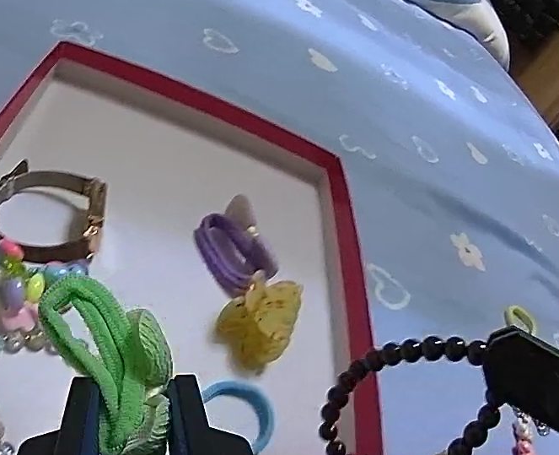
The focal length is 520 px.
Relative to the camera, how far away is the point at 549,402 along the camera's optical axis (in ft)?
0.433

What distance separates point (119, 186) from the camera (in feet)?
0.936

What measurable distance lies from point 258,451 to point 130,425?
0.120 metres

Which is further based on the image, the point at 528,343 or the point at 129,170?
the point at 129,170

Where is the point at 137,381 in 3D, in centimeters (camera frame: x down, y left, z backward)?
(3.8, 3.4, -12.1)

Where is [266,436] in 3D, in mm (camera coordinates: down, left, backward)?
(93, 3, -224)

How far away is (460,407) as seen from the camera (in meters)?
0.318

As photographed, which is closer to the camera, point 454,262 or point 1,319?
point 1,319

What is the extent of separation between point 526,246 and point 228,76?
1.215 ft

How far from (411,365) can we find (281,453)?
0.125 meters

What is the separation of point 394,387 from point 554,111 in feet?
6.941

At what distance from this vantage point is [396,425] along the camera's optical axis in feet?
0.911

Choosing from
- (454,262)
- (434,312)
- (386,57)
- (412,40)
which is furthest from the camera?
(412,40)

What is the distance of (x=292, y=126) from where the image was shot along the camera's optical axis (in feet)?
1.409

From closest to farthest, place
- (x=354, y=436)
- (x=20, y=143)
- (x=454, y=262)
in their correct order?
1. (x=354, y=436)
2. (x=20, y=143)
3. (x=454, y=262)

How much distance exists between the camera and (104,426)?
11.0cm

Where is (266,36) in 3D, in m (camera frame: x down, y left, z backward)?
(-0.199, 0.006, -0.530)

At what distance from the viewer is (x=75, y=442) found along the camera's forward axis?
0.085 metres

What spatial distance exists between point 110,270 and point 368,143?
309 millimetres

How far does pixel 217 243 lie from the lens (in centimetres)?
28.5

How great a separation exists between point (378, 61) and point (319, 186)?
353 mm

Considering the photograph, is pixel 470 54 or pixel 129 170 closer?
pixel 129 170

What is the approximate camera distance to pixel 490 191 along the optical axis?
588mm
